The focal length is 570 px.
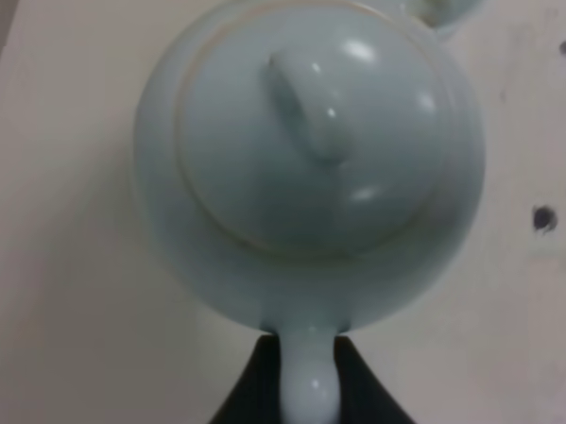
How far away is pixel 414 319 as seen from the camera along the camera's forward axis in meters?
0.236

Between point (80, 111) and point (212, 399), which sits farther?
point (80, 111)

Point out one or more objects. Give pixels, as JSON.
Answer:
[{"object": "lid", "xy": [310, 141]}]

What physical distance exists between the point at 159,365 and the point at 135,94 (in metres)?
0.135

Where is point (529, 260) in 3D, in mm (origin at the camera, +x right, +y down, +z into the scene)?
(99, 19, 233)

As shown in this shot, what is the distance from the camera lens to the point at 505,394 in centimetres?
22.2

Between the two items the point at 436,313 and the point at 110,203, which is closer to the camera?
the point at 436,313

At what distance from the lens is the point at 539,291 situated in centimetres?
22.9

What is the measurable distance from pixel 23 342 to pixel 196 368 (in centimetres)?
8.5

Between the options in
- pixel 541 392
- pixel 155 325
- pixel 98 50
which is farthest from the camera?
pixel 98 50

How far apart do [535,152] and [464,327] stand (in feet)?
0.262

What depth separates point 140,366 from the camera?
0.254 m

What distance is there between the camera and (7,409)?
10.28 inches

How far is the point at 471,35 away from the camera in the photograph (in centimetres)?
26.4

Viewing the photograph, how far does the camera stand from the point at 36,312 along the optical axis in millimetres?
271

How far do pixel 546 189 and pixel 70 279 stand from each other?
0.215 metres

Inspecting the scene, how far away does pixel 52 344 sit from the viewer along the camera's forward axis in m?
0.265

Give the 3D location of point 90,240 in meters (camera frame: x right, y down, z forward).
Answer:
(-0.092, 0.014, 0.276)
